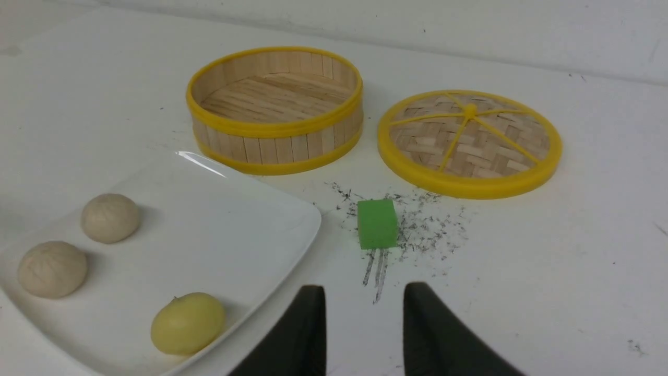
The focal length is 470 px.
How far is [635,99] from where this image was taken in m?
0.68

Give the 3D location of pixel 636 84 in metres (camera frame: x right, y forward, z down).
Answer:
(0.443, 0.718, -0.170)

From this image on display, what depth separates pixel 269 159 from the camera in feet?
1.78

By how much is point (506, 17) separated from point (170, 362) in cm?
68.0

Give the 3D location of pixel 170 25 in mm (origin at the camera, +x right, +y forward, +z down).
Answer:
(-340, 931, -335)

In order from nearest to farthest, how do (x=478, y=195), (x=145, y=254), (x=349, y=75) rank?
1. (x=145, y=254)
2. (x=478, y=195)
3. (x=349, y=75)

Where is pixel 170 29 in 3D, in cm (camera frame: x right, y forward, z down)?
(-33.3, 91.1, -32.0)

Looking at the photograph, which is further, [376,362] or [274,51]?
[274,51]

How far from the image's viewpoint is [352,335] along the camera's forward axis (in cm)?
38.6

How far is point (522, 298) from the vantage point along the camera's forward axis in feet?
1.36

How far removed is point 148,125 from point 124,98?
0.10 m

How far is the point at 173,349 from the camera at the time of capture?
347mm

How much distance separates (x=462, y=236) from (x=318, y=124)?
0.20 metres

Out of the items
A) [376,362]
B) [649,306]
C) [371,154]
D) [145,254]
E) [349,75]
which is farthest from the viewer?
[349,75]

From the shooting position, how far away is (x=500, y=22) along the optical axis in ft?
2.47

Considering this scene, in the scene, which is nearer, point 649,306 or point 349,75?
point 649,306

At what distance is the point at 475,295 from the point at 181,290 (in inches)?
10.20

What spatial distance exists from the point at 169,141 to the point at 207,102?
0.07 meters

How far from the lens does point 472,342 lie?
87 millimetres

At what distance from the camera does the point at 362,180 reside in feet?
1.79

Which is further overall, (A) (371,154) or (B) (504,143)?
(A) (371,154)

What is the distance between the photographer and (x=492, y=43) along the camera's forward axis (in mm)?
778

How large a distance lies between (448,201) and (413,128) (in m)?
0.12
